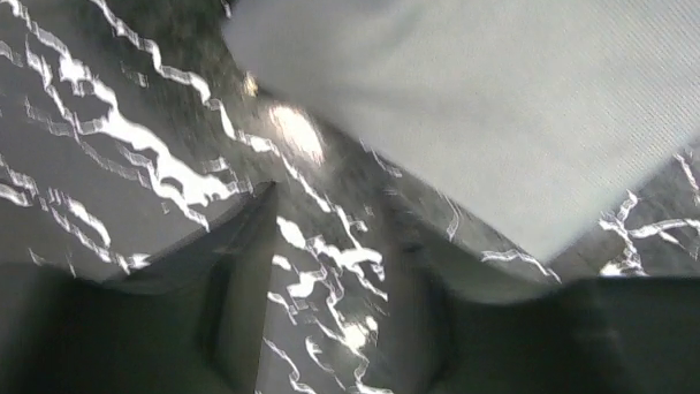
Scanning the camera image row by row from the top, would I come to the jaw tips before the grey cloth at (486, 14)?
No
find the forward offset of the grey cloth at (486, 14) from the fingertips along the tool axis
Approximately 4.3 cm
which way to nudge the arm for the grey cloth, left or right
Right
